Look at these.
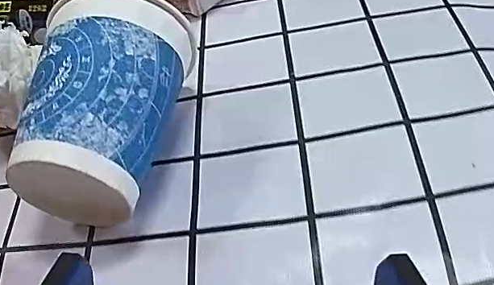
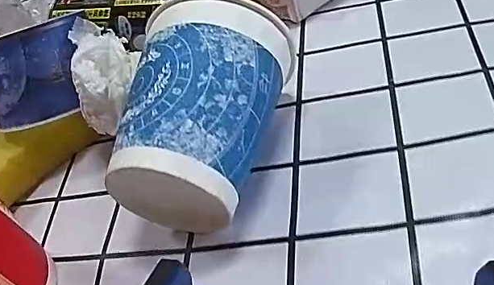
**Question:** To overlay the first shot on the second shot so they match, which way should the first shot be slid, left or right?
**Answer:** right

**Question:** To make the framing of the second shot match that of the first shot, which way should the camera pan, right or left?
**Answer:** right

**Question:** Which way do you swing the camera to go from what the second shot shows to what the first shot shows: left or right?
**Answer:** right

